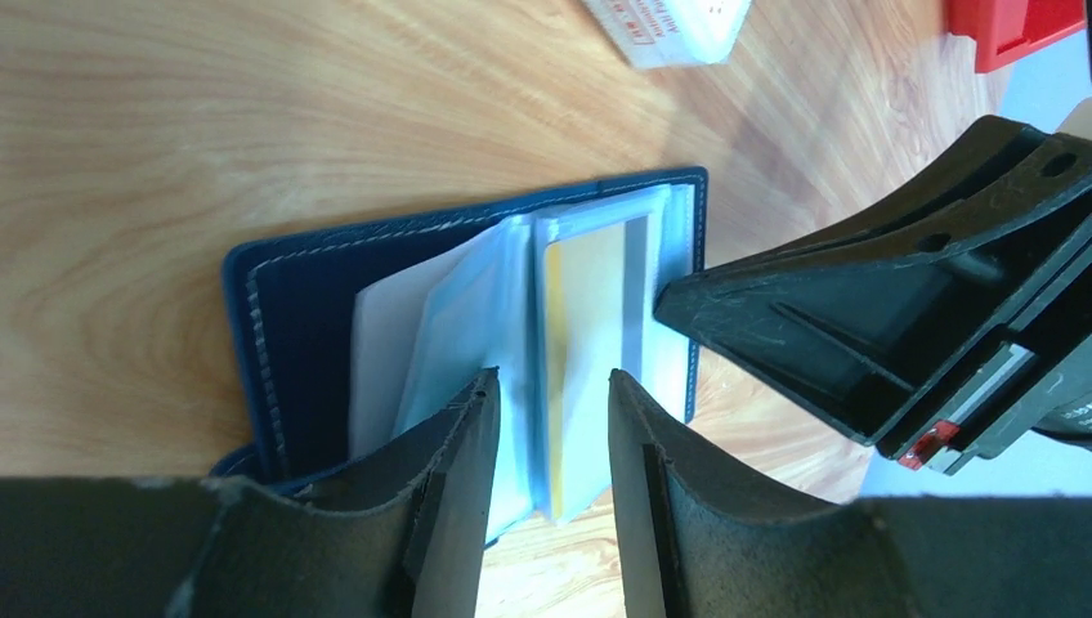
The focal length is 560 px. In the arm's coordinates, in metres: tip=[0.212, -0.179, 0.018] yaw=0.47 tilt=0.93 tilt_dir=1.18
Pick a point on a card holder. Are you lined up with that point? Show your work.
Card holder: pixel (298, 276)
Where the gripper would land if it went straight down: (538, 374)
Gap right in the picture ≈ -0.057 m
Gap up in the picture ≈ 0.037 m
Picture right, in the arm's axes = (cos(yaw), sin(yaw)) = (cos(0.47), sin(0.47)) = (0.892, 0.453)
Picture up, in the arm's axes = (-sin(yaw), cos(yaw)) = (-0.453, 0.892)
Move = gap right × picture right + gap up × picture up = -0.057 × (0.892, 0.453) + 0.037 × (-0.453, 0.892) = (-0.068, 0.007) m
New position = tip + move = (0.212, -0.179) + (-0.068, 0.007) = (0.144, -0.172) m
Length of the move = √((-0.068)² + 0.007²) = 0.068 m
Lined up (within 0.02 m)? 0.068 ≥ 0.02, so no
